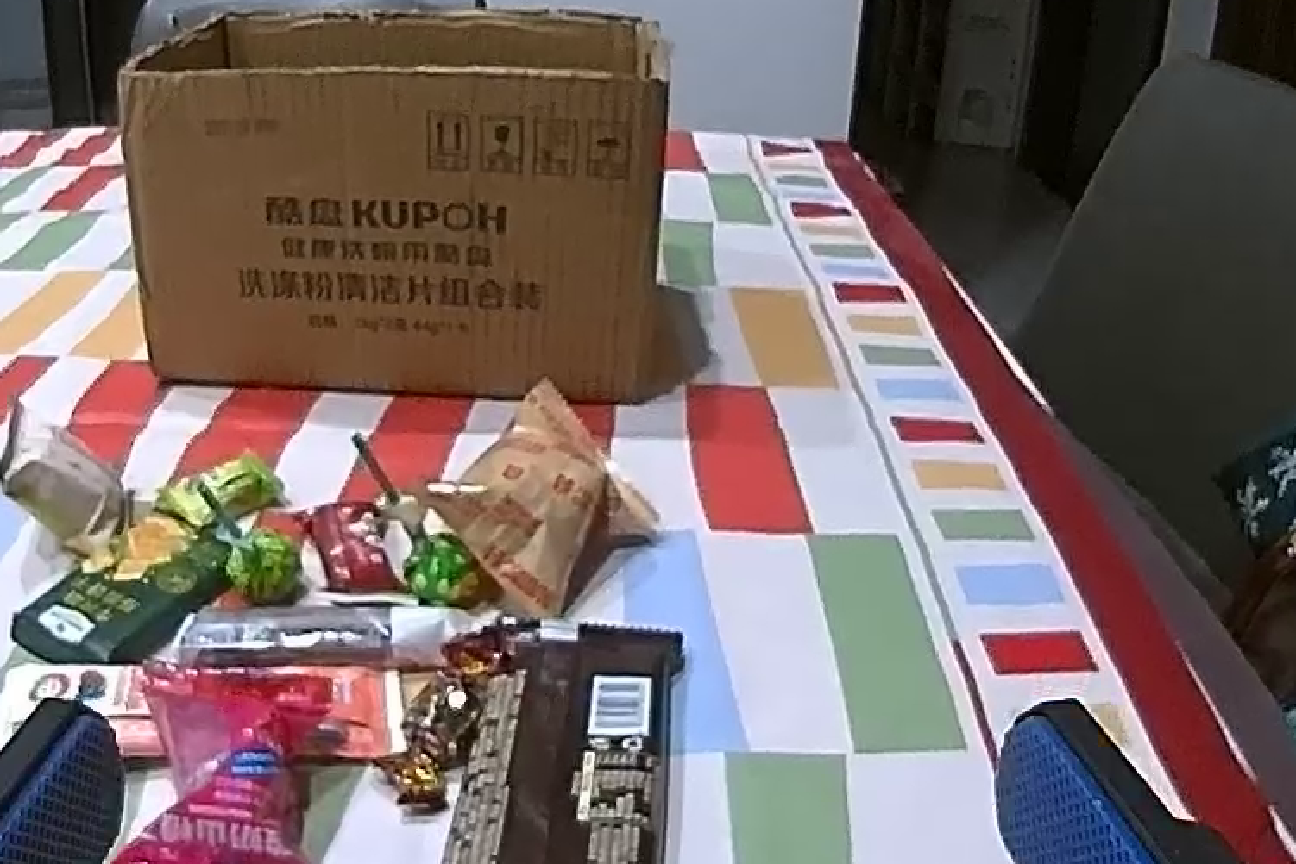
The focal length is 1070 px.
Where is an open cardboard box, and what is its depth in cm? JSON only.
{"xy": [396, 221], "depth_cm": 42.9}
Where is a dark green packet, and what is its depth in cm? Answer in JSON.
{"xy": [125, 595], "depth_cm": 33.1}
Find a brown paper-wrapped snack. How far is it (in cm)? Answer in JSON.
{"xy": [542, 514], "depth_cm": 34.8}
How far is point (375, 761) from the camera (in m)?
0.291
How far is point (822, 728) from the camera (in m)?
0.308
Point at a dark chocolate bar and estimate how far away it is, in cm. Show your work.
Pixel: (568, 799)
Edge pixels: (454, 789), (667, 808)
Apparent span = √((667 - 454)² + (808 - 789)²) = 214 px
Actual span ≈ 5.6 cm
Distance = focal length · actual span / apparent span = 1070 · 5.6 / 214 = 28.0 cm
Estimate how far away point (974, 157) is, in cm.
342.4
